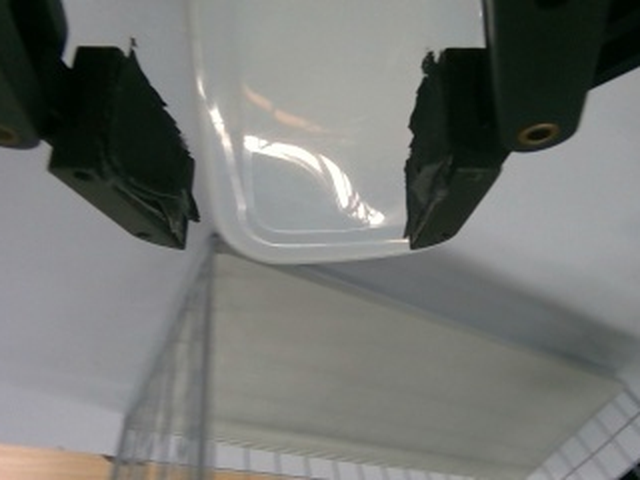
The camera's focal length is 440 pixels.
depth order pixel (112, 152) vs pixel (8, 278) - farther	pixel (8, 278)
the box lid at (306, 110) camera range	0.223 m
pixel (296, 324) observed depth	0.274 m
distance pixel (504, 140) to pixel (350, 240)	0.122 m
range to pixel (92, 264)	0.246 m
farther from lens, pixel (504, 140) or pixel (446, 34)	pixel (446, 34)
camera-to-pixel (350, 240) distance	0.188 m
